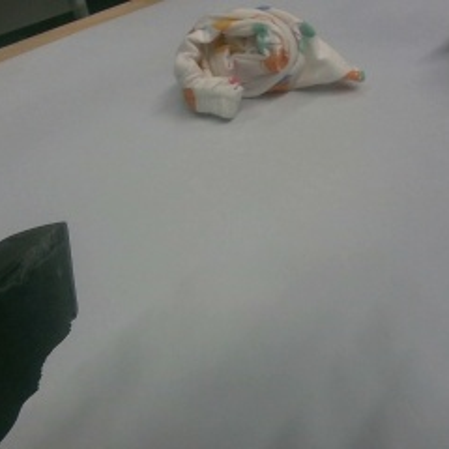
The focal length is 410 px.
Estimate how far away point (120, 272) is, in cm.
20.3
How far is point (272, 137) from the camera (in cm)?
27.8
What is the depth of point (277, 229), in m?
0.217
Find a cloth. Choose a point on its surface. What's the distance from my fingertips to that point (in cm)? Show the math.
Where the fingertips would meet: at (270, 251), depth: about 11.4 cm
Cloth: at (257, 58), depth: about 28.8 cm
Forward = object depth - fingertip depth = 28.8 - 11.4 = 17.4 cm
Right of the fingertips: about 0.6 cm
Down from the fingertips: about -12.6 cm
Straight-line distance = sqrt(forward^2 + right^2 + down^2) = sqrt(17.4^2 + 0.6^2 + (-12.6)^2) = 21.5 cm
